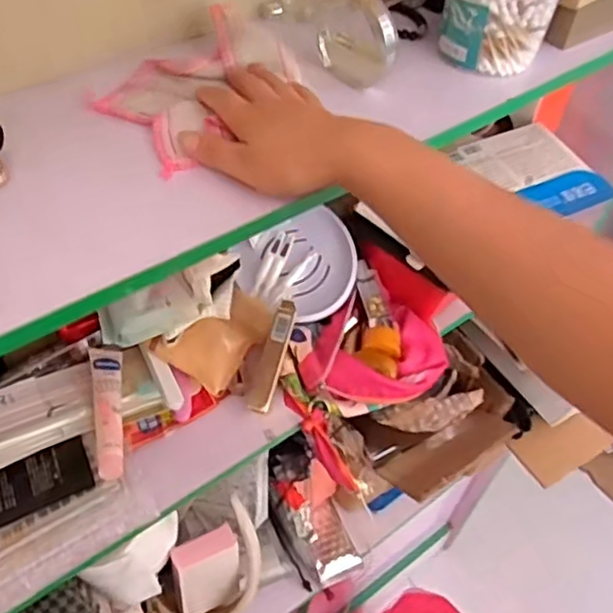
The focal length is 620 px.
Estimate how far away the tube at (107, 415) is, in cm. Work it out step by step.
Edge pixels: (105, 349), (109, 482)
True span: about 12.2 cm
Span in the image = sqrt((109 - 105)^2 + (482 - 349)^2) = 133 px
Distance = focal length * true span / span in the image = 620 * 12.2 / 133 = 56.9 cm
